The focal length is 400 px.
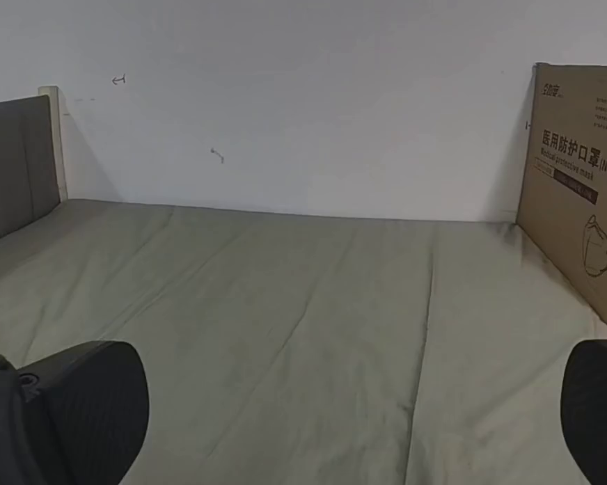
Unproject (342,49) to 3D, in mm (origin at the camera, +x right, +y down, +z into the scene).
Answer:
(100, -522, 981)

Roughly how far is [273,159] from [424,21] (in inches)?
23.06

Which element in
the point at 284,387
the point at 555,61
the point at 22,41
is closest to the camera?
the point at 284,387

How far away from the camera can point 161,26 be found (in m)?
1.000

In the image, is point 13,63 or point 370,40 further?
point 13,63

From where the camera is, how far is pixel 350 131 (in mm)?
1073

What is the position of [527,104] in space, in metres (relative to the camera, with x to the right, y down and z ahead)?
(0.657, -0.386, 0.978)

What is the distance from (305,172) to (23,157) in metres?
0.869

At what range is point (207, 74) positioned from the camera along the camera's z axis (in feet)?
3.444

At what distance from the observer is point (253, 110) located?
107.9 cm

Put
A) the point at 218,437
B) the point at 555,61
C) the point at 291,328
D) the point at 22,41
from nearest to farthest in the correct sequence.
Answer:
the point at 218,437 < the point at 291,328 < the point at 555,61 < the point at 22,41

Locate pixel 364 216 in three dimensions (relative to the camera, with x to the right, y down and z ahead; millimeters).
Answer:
(182, -76, 1174)

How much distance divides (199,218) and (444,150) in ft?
2.406

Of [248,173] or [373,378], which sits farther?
[248,173]

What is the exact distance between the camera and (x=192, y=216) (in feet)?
3.694

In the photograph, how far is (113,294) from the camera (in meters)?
0.737

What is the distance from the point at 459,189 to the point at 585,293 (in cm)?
50.5

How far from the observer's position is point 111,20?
1004 mm

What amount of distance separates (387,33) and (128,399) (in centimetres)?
108.0

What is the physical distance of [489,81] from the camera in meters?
0.967

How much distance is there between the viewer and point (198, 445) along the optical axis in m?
0.447

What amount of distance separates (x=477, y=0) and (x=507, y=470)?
109.0cm

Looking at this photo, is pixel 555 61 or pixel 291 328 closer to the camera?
pixel 291 328
